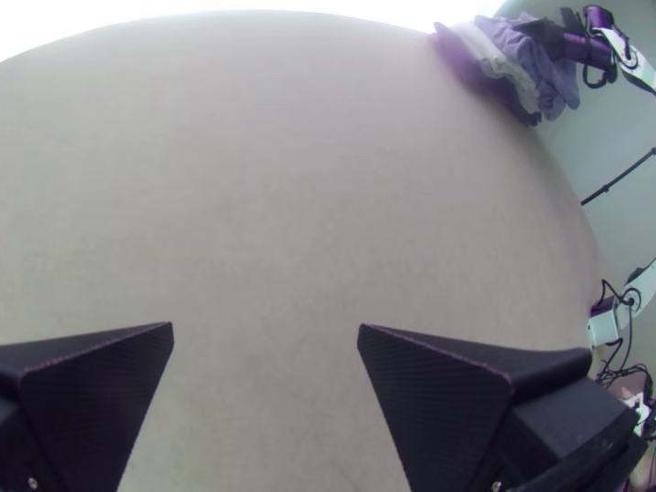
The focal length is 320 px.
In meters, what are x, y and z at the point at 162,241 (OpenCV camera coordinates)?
(-0.107, -0.003, 0.184)

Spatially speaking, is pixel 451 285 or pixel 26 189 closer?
pixel 26 189

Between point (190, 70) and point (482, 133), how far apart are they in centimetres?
41.7

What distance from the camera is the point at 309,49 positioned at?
341 millimetres

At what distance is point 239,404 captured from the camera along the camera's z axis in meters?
0.166

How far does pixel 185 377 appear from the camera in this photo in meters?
0.159

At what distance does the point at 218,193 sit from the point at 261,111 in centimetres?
10.0

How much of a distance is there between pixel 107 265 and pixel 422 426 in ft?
0.628

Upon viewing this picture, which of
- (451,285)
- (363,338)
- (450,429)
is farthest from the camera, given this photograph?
(451,285)

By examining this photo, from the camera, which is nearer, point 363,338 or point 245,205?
point 363,338

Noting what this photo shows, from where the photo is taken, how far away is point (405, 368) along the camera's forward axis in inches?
3.27

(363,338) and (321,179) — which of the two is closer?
(363,338)

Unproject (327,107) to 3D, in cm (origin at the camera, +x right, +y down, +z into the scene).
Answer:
(0.4, -14.0, 30.0)

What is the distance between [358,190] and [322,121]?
0.265 feet

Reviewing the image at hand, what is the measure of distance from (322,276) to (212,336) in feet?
0.285

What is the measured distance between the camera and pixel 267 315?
194 mm

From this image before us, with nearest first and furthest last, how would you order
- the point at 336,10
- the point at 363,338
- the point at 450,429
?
the point at 450,429, the point at 363,338, the point at 336,10

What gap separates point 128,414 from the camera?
6.5cm

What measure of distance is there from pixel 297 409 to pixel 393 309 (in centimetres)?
10.3

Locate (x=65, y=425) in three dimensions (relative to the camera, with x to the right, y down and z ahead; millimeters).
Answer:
(-50, 37, 38)

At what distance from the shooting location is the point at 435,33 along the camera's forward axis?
518 millimetres

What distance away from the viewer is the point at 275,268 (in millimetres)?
209

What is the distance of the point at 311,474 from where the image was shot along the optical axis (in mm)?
165
